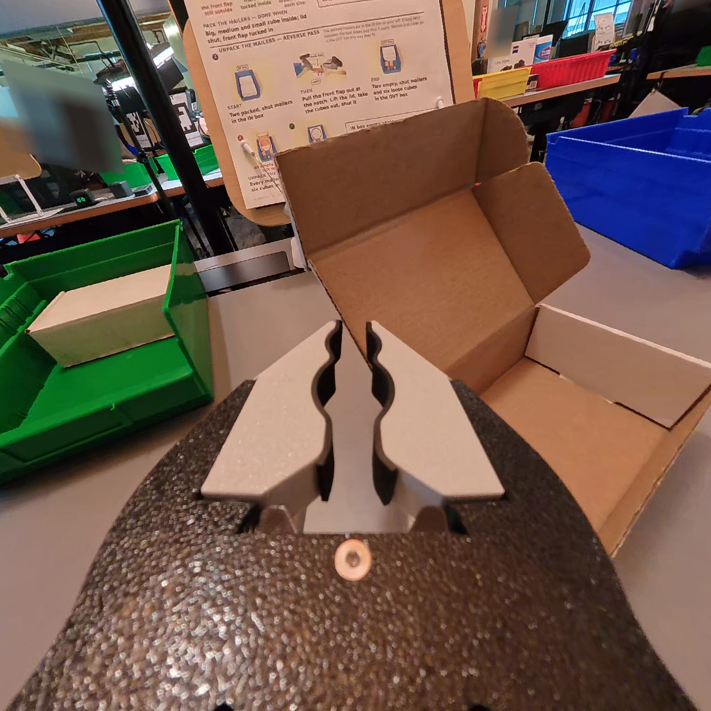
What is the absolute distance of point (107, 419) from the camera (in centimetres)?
23.0

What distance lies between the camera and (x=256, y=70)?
34.8 centimetres

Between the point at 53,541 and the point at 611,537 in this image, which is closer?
the point at 611,537

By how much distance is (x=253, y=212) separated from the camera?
14.89 inches

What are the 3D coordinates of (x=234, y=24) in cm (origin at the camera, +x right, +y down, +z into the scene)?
(-13.7, -37.3, 33.7)

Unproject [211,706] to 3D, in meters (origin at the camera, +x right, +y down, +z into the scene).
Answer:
(-0.018, 0.043, 0.037)

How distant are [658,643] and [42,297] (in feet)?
2.110

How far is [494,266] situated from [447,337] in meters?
0.072

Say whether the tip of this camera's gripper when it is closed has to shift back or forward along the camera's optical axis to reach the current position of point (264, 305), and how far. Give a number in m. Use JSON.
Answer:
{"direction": "forward", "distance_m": 0.255}

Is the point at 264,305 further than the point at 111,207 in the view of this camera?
No

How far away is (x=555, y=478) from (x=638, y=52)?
4.154m

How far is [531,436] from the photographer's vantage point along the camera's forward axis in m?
0.207

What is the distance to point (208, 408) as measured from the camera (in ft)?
0.908

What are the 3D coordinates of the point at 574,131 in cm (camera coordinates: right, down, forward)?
(33.9, -34.6, 46.1)

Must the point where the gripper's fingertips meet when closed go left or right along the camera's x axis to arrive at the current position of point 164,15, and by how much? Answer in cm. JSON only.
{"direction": "left", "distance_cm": 276.3}

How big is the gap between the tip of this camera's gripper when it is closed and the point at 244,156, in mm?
339

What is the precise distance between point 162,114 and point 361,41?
1.581 ft

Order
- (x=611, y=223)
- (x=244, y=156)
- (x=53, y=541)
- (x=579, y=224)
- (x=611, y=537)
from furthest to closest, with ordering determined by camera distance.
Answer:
(x=579, y=224) > (x=611, y=223) > (x=244, y=156) > (x=53, y=541) > (x=611, y=537)

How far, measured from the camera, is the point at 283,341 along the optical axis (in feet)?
1.108

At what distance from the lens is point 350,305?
0.172m

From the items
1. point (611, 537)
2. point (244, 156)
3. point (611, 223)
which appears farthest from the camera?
point (611, 223)

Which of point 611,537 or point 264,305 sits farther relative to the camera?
point 264,305

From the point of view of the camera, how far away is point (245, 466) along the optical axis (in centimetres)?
6.9

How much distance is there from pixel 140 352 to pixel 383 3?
1.667 ft

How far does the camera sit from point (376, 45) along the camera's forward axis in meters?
0.361

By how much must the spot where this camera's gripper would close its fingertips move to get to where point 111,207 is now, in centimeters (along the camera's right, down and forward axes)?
(-108.6, -64.6, 117.6)

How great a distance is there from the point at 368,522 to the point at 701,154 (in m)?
0.692
